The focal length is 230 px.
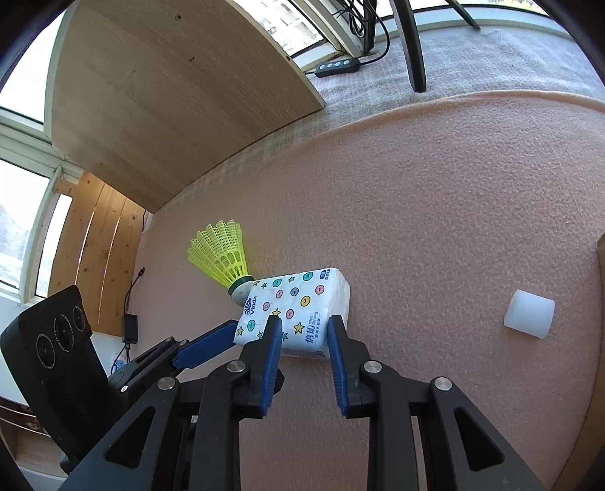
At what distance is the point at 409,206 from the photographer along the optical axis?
0.146 m

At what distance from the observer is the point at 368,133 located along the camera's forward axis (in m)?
0.180

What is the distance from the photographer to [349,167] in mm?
184

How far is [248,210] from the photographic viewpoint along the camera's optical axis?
25.4cm

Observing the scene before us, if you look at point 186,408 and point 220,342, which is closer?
point 186,408

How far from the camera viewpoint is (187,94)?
217mm

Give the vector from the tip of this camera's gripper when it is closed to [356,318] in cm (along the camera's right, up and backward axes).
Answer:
(3.4, -0.1, -2.1)

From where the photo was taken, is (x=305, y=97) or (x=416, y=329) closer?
(x=416, y=329)

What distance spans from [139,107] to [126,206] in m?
0.434

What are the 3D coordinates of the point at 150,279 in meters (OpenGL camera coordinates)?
(-0.333, -0.038, -0.428)

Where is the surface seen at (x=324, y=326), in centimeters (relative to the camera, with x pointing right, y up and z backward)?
(1.1, -3.4, -12.1)

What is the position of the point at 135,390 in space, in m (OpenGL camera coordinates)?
(-0.110, -0.084, -0.106)

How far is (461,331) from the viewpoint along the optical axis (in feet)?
0.354

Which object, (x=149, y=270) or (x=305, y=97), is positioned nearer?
(x=305, y=97)

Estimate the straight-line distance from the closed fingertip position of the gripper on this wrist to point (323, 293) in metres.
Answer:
0.021

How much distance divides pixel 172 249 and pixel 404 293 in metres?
0.388

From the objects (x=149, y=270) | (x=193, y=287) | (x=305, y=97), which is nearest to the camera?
(x=305, y=97)

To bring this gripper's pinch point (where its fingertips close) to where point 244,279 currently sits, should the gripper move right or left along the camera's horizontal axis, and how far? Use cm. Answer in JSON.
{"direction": "left", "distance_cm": 5.2}

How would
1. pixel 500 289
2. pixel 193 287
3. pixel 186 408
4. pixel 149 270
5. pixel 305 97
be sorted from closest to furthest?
pixel 186 408 → pixel 500 289 → pixel 305 97 → pixel 193 287 → pixel 149 270

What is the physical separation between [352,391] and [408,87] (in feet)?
0.829

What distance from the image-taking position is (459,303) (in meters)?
0.113

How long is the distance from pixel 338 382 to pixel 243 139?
32.1cm

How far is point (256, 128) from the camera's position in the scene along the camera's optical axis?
271 mm

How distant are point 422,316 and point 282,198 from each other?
0.543ft

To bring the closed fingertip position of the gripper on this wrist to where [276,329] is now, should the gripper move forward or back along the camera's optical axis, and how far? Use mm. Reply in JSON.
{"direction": "back", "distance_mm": 25}

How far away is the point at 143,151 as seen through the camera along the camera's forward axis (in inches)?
12.59

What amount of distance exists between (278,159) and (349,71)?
155 millimetres
